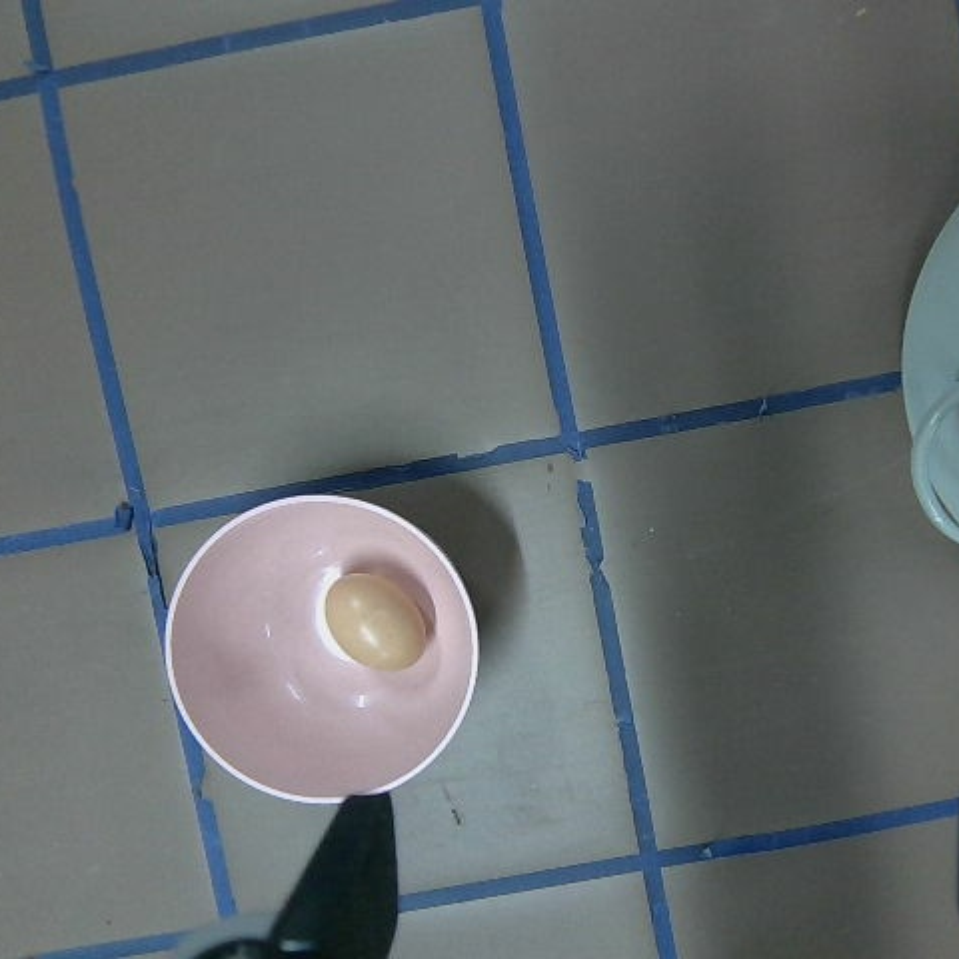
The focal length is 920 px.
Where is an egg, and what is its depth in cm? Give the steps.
Location: (374, 618)
Edges: (336, 583), (414, 661)
Size in the image = √((414 − 336)² + (661 − 583)²) = 110 px
True size ≈ 5.7 cm
Distance = focal length × true size ÷ size in the image = 920 × 5.7 ÷ 110 = 47.7 cm
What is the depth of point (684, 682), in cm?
50.7
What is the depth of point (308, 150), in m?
0.487
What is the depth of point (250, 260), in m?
0.492
